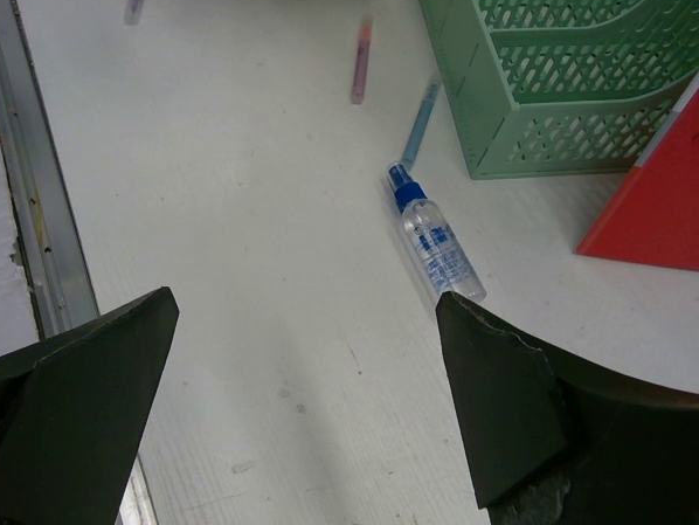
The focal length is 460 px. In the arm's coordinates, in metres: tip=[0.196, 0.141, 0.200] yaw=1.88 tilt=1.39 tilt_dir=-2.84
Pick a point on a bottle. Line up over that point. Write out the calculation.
Bottle: at (437, 255)
Spot straight below the gripper: (296, 406)
Offset right in the image ≈ 0.101 m
Offset up in the image ≈ 0.106 m
Image right, in the arm's axes = (cos(yaw), sin(yaw)) = (cos(1.88), sin(1.88)) = (-0.304, 0.953)
Image up, in the arm's axes = (-sin(yaw), cos(yaw)) = (-0.953, -0.304)
Move = offset right × image right + offset up × image up = 0.101 × (-0.304, 0.953) + 0.106 × (-0.953, -0.304) = (-0.132, 0.064) m
New position = tip + move = (0.196, 0.141) + (-0.132, 0.064) = (0.064, 0.205) m
Distance to move = √((-0.132)² + 0.064²) = 0.147 m
Lined up already (within 0.02 m)? 0.147 ≥ 0.02, so no
